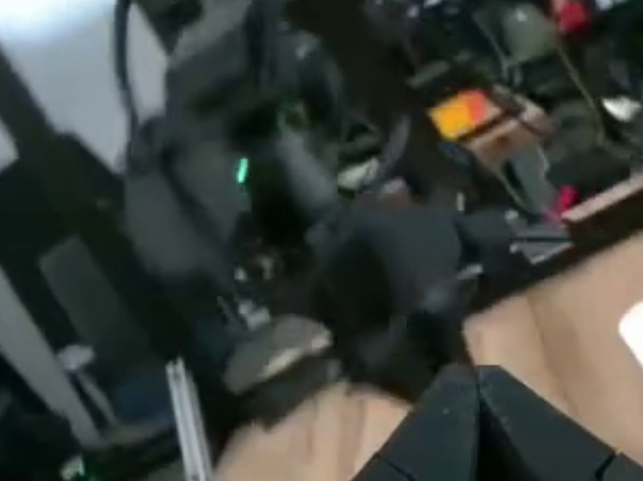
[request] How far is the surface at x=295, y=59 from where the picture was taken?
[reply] 0.405 m
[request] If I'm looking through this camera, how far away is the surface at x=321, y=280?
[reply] 0.376 m
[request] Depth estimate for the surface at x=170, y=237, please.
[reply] 0.333 m
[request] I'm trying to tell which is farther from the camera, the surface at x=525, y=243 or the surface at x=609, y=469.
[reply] The surface at x=525, y=243
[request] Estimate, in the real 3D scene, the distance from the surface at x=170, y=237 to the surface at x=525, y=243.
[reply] 0.515 m
